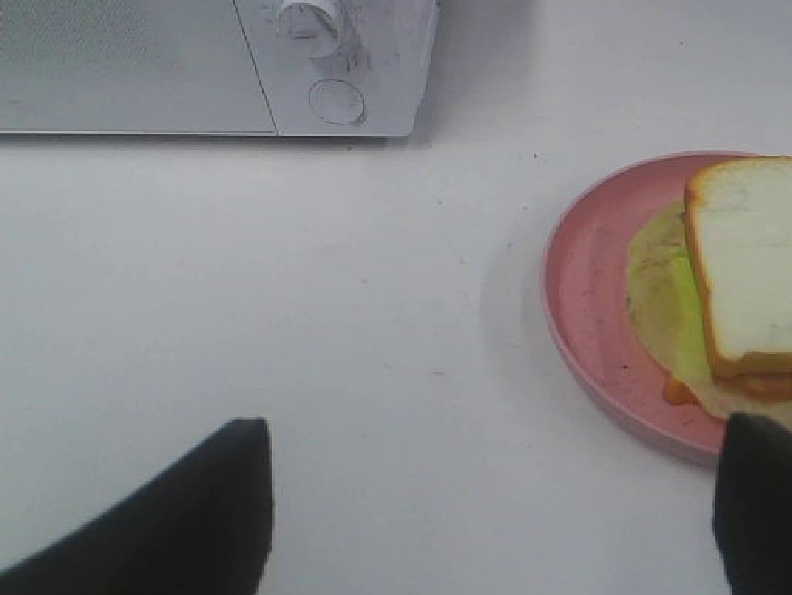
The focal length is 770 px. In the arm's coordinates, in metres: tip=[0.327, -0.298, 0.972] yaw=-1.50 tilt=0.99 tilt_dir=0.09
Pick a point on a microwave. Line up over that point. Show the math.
Microwave: pixel (139, 31)
Going straight down, the gripper lands: below the image
Gap right in the image ≈ -0.213 m
Gap up in the image ≈ 0.352 m
Image right, in the arm's axes = (cos(yaw), sin(yaw)) = (cos(-1.50), sin(-1.50)) = (0.071, -0.997)
Image up, in the arm's axes = (-sin(yaw), cos(yaw)) = (0.997, 0.071)
Move = gap right × image right + gap up × image up = -0.213 × (0.071, -0.997) + 0.352 × (0.997, 0.071) = (0.336, 0.237) m
New position = tip + move = (0.327, -0.298) + (0.336, 0.237) = (0.663, -0.061) m
Length of the move = √(0.336² + 0.237²) = 0.411 m
Lined up before the move (within 0.02 m)? 0.411 ≥ 0.02, so no
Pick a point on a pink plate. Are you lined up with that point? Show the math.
Pink plate: pixel (584, 292)
Going straight down, the gripper lands: below the image
Gap right in the image ≈ 0.052 m
Gap up in the image ≈ 0.205 m
Image right, in the arm's axes = (cos(yaw), sin(yaw)) = (cos(-1.50), sin(-1.50)) = (0.071, -0.997)
Image up, in the arm's axes = (-sin(yaw), cos(yaw)) = (0.997, 0.071)
Move = gap right × image right + gap up × image up = 0.052 × (0.071, -0.997) + 0.205 × (0.997, 0.071) = (0.208, -0.037) m
New position = tip + move = (0.327, -0.298) + (0.208, -0.037) = (0.535, -0.335) m
Length of the move = √(0.208² + (-0.037)²) = 0.211 m
Lined up (within 0.02 m)? 0.211 ≥ 0.02, so no
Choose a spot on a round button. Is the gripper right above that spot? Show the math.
Round button: pixel (334, 99)
Going straight down, the gripper lands: below the image
Gap right in the image ≈ -0.102 m
Gap up in the image ≈ 0.340 m
Image right, in the arm's axes = (cos(yaw), sin(yaw)) = (cos(-1.50), sin(-1.50)) = (0.071, -0.997)
Image up, in the arm's axes = (-sin(yaw), cos(yaw)) = (0.997, 0.071)
Move = gap right × image right + gap up × image up = -0.102 × (0.071, -0.997) + 0.340 × (0.997, 0.071) = (0.332, 0.126) m
New position = tip + move = (0.327, -0.298) + (0.332, 0.126) = (0.659, -0.172) m
Length of the move = √(0.332² + 0.126²) = 0.355 m
Lined up (within 0.02 m)? 0.355 ≥ 0.02, so no
